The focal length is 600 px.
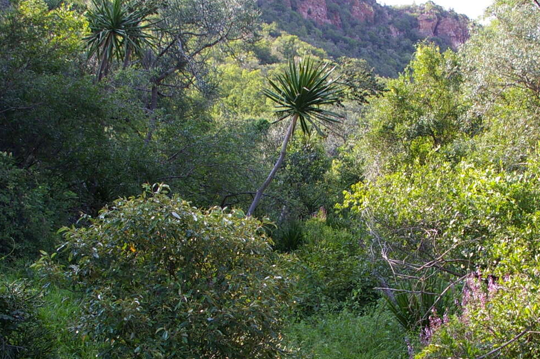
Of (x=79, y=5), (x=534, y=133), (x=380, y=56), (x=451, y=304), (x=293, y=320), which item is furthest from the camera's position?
(x=380, y=56)

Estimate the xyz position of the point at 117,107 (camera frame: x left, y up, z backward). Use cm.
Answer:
(292, 137, -1186)

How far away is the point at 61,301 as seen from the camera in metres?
6.69

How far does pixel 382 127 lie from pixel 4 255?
11860 millimetres

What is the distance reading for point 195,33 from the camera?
16.1 meters

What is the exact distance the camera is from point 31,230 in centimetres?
900

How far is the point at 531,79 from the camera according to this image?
1370 cm

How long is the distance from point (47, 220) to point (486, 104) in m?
11.3

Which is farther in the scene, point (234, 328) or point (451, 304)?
point (451, 304)

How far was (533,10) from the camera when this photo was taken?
55.0ft

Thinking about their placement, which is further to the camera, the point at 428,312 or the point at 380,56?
the point at 380,56

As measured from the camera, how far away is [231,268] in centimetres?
389

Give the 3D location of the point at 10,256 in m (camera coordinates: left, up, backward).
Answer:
(3.61, -1.10, -8.55)

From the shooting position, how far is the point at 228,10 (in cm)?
1605

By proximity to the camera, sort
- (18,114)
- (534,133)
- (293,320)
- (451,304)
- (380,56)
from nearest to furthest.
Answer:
(451,304) < (293,320) < (18,114) < (534,133) < (380,56)

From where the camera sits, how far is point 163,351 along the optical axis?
137 inches

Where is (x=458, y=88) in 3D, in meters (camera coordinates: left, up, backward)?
(-5.72, 2.72, -17.87)

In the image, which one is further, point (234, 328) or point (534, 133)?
point (534, 133)

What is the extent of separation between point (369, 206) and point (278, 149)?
9.76 meters

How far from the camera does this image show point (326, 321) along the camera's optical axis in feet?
26.5

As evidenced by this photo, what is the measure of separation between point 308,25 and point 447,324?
49593mm

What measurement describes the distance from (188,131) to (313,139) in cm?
568

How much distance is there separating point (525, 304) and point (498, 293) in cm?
46
